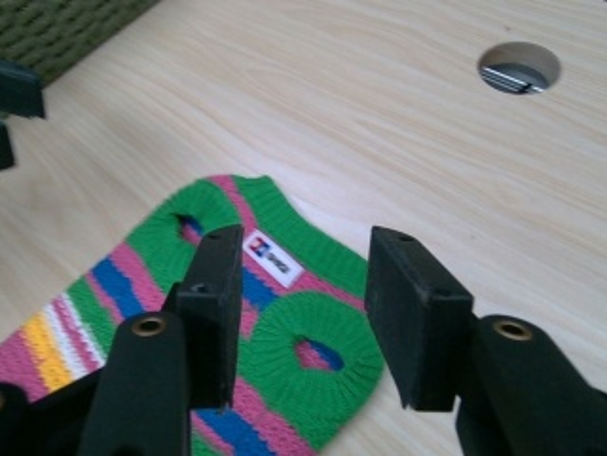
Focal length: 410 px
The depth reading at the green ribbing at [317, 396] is 18.9 centimeters.
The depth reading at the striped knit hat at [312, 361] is 20.5 centimeters.
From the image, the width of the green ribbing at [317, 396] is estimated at 6.4 centimeters.
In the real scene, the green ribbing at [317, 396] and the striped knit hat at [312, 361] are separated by 1.9 centimeters, point to point.
